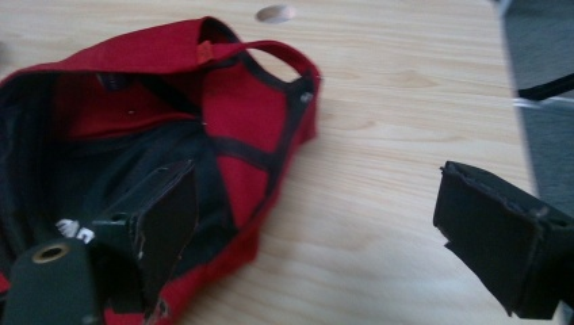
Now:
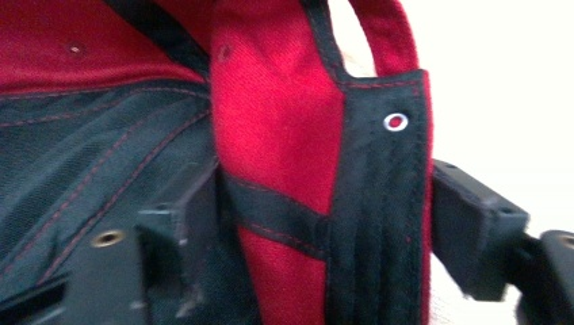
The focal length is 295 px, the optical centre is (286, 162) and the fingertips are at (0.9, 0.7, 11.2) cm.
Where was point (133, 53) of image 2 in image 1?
[160, 110]
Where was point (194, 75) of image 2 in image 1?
[193, 116]
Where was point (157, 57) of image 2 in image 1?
[172, 110]
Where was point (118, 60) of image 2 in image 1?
[153, 114]
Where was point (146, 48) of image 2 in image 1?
[166, 107]
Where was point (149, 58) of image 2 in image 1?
[169, 111]
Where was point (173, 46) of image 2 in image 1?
[180, 104]
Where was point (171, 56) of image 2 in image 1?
[179, 109]
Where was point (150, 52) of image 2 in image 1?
[169, 108]
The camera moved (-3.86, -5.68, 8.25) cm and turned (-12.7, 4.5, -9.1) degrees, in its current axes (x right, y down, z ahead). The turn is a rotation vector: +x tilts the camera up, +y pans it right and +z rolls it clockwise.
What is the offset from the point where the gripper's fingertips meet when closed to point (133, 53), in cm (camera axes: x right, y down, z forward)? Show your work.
Same point in image 1: (160, 110)
Lens distortion: small
Corrected for the turn = (160, 110) rotated by (12.7, -4.5, 9.1) degrees = (137, 11)
Disparity in y = 11 - 53 = -42 px
Pixels from centre = 11 - 162 = -151 px
Depth = (focal length * move down - pixels from centre * move ahead) / disparity = (295 * (-5.68) - (-151) * 8.25) / (-42) = (-1675.6 - (-1245.75)) / (-42) = -429.85 / (-42) = 10.2 cm
Right of the camera = (x - centre x) * depth / focal length = (133 - 286) * 10.2 / 295 = -5.3 cm
Down from the camera = (y - centre y) * depth / focal length = (53 - 162) * 10.2 / 295 = -3.8 cm
From the fingertips = (right, down, depth) - fingertips = (-5.3, -3.8, 10.2) - (0.9, 0.7, 11.2) = (-6.2, -4.5, -1.0) cm
Between the fingers? no
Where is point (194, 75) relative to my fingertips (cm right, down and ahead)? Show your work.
Same point in image 1: (193, 116)
Lens distortion: small
Corrected for the turn = (193, 116) rotated by (12.7, -4.5, 9.1) degrees = (174, 25)
Disparity in y = 25 - 75 = -50 px
Pixels from centre = 25 - 162 = -137 px
Depth = (focal length * move down - pixels from centre * move ahead) / disparity = (295 * (-5.68) - (-137) * 8.25) / (-50) = (-1675.6 - (-1130.25)) / (-50) = -545.35 / (-50) = 10.9 cm
Right of the camera = (x - centre x) * depth / focal length = (194 - 286) * 10.9 / 295 = -3.4 cm
Down from the camera = (y - centre y) * depth / focal length = (75 - 162) * 10.9 / 295 = -3.2 cm
From the fingertips = (right, down, depth) - fingertips = (-3.4, -3.2, 10.9) - (0.9, 0.7, 11.2) = (-4.3, -3.9, -0.3) cm
Between the fingers? no
